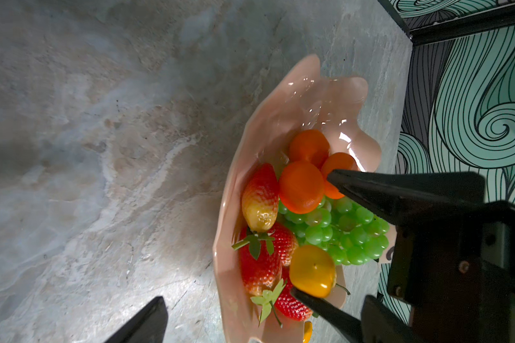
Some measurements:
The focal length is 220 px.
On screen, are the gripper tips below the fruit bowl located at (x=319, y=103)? Yes.
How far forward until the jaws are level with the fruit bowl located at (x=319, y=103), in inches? Roughly 6.2 in ahead of the tips.
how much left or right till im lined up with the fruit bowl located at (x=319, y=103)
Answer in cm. 5.3 cm right, more or less.
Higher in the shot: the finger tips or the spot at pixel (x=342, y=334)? The finger tips are higher in the shot.
